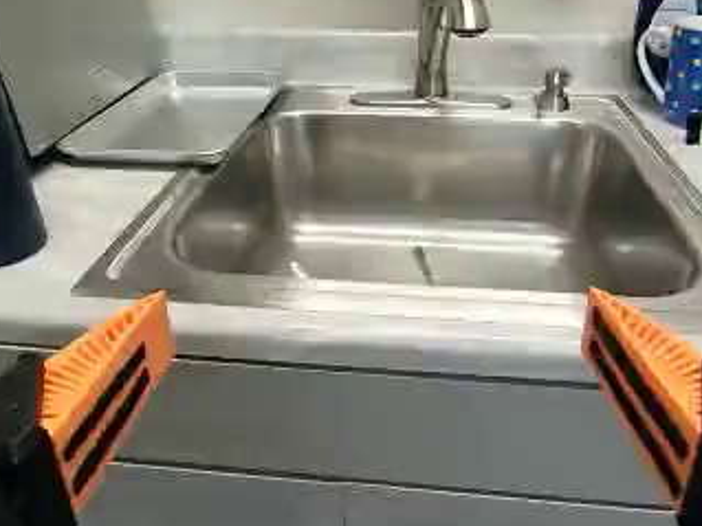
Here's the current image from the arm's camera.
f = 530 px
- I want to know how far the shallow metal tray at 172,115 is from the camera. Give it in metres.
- 0.770 m.
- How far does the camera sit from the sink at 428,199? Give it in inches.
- 31.4 in.
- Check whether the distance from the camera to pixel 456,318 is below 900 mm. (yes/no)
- Yes.
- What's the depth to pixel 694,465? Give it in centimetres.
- 12.0 cm.
